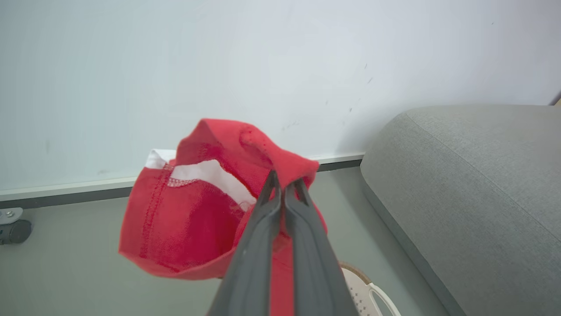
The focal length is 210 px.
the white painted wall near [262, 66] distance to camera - 47 centimetres
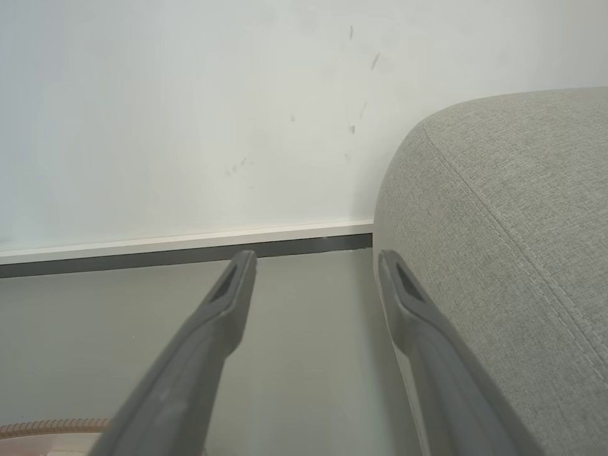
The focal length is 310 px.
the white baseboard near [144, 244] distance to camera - 60 centimetres
